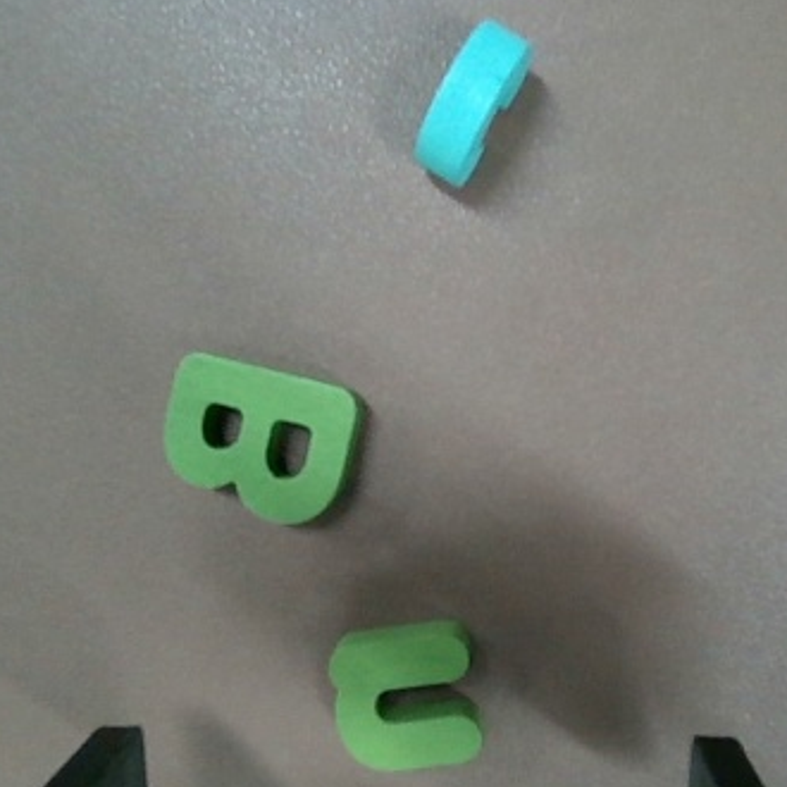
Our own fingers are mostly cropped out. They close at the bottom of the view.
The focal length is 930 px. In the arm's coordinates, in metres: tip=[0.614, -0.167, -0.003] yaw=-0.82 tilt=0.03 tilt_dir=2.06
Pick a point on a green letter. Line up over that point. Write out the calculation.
Green letter: at (239, 418)
Going straight down, the gripper lands at: (420, 775)
Gap right in the image ~ -0.030 m
Gap up in the image ~ 0.065 m
Image right, in the arm's axes = (cos(yaw), sin(yaw)) = (cos(-0.82), sin(-0.82)) = (0.682, -0.731)
Image up, in the arm's axes = (-sin(yaw), cos(yaw)) = (0.731, 0.682)
Move = gap right * image right + gap up * image up = -0.030 * (0.682, -0.731) + 0.065 * (0.731, 0.682) = (0.027, 0.066) m
Target = tip + move = (0.614, -0.167) + (0.027, 0.066) = (0.641, -0.101) m
Distance to move = sqrt(0.027**2 + 0.066**2) = 0.071 m
Already lined up (within 0.02 m)? 0.071 >= 0.02, so no
